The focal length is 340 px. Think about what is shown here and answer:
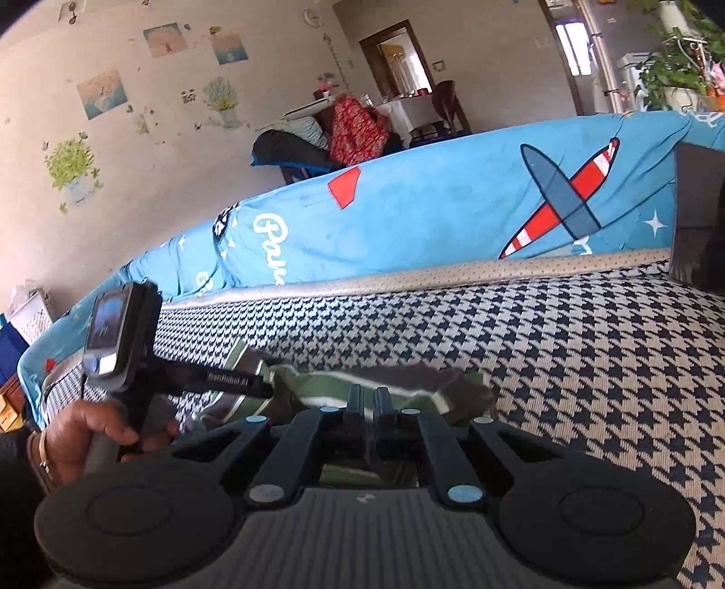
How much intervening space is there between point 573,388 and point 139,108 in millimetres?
2536

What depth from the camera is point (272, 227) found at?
579 mm

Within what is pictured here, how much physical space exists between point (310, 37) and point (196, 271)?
3.181 m

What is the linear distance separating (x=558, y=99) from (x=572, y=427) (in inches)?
164.42

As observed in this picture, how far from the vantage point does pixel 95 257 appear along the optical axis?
1.491m

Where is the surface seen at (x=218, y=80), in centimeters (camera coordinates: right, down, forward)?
(-110.7, -177.3, 193.1)

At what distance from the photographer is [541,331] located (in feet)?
0.907

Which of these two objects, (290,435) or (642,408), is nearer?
(290,435)

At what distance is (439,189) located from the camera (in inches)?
16.02

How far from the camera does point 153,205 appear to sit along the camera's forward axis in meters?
1.748

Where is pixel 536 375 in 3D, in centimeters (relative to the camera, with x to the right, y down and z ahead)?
(13.6, 4.8, 24.1)

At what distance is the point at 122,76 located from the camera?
4.480ft

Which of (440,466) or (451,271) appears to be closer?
(440,466)

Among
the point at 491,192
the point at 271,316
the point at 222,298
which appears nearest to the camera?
the point at 491,192

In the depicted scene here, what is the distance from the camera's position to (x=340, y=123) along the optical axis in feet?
5.848

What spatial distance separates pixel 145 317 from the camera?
8.65 inches

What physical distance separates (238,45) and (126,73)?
1003mm

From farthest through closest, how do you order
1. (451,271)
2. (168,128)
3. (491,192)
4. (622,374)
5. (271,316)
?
1. (168,128)
2. (271,316)
3. (451,271)
4. (491,192)
5. (622,374)

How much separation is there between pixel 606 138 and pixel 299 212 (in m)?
0.466

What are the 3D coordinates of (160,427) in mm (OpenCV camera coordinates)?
(-176, 98, 242)

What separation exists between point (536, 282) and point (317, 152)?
202.1 cm

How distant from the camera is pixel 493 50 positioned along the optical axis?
9.277 feet

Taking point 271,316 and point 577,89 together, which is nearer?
point 271,316
